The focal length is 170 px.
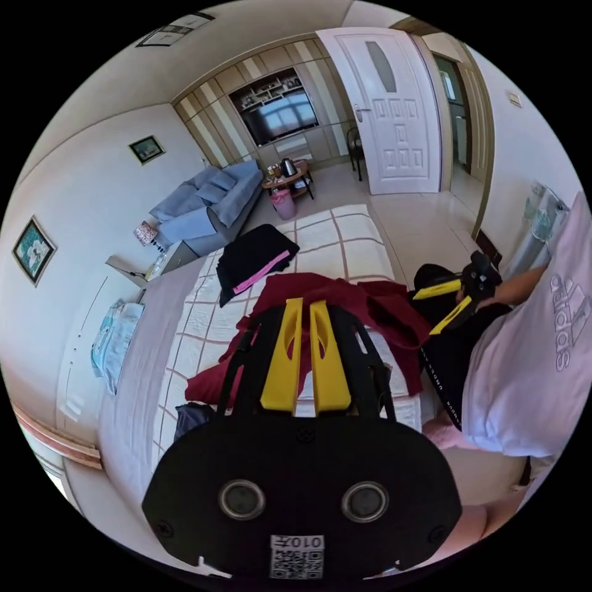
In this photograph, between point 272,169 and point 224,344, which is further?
point 272,169

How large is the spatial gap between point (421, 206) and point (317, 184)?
5.170ft

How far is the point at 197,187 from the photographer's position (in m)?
1.964

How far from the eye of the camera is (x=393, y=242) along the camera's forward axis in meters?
1.245

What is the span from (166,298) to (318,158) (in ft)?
10.867

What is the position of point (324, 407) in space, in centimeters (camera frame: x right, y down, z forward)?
(1.1, 4.1, 6.1)

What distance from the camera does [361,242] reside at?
0.574 m

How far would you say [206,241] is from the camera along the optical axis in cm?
170.0

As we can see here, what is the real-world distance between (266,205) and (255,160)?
113.1 centimetres

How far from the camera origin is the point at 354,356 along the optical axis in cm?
7.9

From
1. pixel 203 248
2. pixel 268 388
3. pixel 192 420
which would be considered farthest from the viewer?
pixel 203 248

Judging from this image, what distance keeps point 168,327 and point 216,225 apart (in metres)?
1.223

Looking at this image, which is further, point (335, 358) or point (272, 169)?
point (272, 169)

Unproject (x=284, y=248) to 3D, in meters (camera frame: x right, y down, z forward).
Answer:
(-0.051, -0.208, 0.659)

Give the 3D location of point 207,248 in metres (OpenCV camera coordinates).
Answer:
(-1.041, -0.622, 1.792)

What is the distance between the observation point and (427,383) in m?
0.682

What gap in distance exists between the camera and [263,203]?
2395 mm

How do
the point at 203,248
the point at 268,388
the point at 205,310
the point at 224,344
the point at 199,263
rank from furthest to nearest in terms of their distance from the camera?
the point at 203,248 → the point at 199,263 → the point at 205,310 → the point at 224,344 → the point at 268,388

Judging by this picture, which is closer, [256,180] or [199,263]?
[199,263]

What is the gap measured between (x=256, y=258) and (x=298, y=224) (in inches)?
10.73

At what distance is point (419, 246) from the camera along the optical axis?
1.143 metres

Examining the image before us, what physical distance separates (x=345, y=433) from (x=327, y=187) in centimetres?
271.2

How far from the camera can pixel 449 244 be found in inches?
41.58
